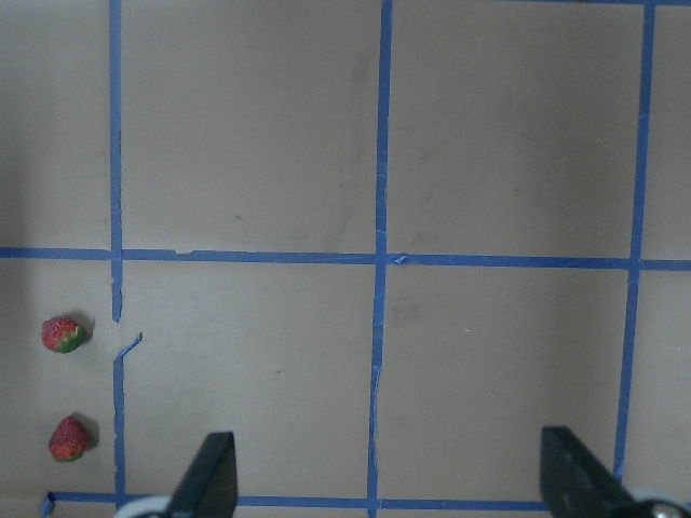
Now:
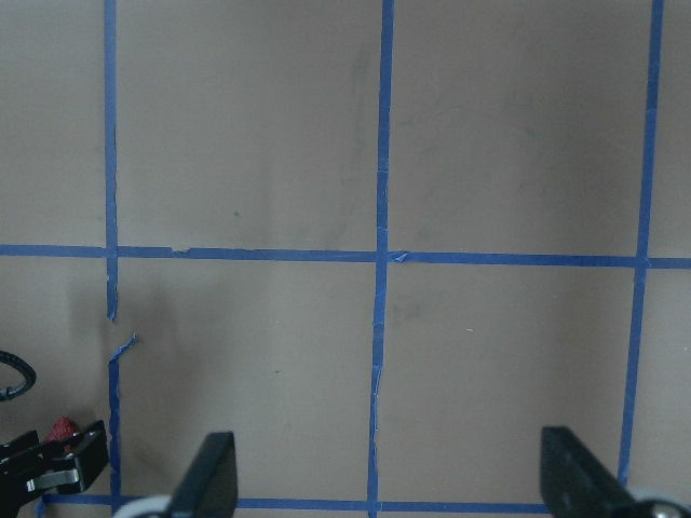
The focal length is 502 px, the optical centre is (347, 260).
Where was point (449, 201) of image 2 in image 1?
[446, 204]
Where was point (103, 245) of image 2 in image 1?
[108, 248]
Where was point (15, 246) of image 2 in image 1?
[22, 249]
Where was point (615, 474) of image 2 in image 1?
[612, 472]
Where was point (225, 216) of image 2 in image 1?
[227, 219]
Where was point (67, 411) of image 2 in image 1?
[73, 410]
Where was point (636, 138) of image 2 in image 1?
[629, 143]
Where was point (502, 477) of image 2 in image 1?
[499, 476]
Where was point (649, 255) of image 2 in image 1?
[642, 257]
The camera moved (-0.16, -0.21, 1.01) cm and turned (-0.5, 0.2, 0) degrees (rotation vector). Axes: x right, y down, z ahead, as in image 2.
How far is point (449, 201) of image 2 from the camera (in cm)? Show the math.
Match in image 1: (446, 204)
Lens distortion: small
Corrected for the turn = (446, 204) rotated by (0.5, -0.2, 0) degrees = (444, 200)
Shift in x = 444 - 449 = -5 px, too small to triangulate
Estimated depth ≈ 45.2 cm
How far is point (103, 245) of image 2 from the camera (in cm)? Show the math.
Match in image 1: (108, 248)
Lens distortion: small
Corrected for the turn = (108, 248) rotated by (0.5, -0.2, 0) degrees = (106, 244)
Shift in x = 106 - 103 = 3 px, too small to triangulate
Estimated depth ≈ 45.3 cm
